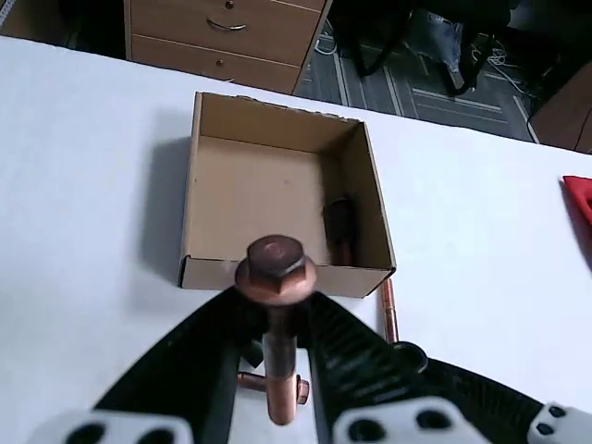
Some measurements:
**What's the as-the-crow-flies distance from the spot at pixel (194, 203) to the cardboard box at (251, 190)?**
5.2 cm.

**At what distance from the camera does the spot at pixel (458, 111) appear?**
198.7 cm.

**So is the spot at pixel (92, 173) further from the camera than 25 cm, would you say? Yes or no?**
Yes.

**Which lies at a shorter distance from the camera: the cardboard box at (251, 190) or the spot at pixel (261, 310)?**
The spot at pixel (261, 310).

